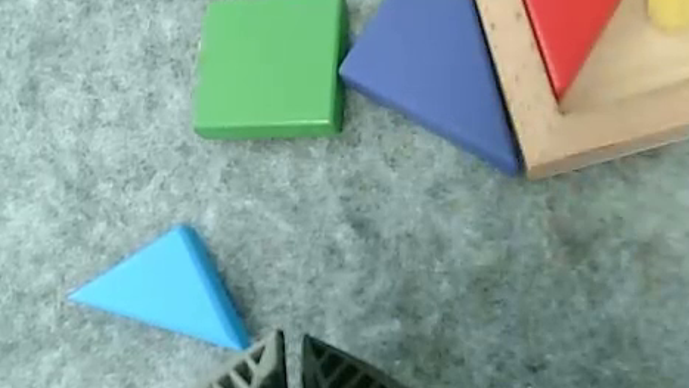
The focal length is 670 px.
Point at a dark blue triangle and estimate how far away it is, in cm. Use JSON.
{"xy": [435, 46], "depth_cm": 15.5}
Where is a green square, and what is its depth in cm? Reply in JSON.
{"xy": [269, 64], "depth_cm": 16.2}
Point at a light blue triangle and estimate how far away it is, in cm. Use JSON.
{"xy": [164, 288], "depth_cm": 16.3}
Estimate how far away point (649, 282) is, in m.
0.14
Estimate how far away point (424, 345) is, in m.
0.15
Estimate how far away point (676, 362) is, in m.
0.14
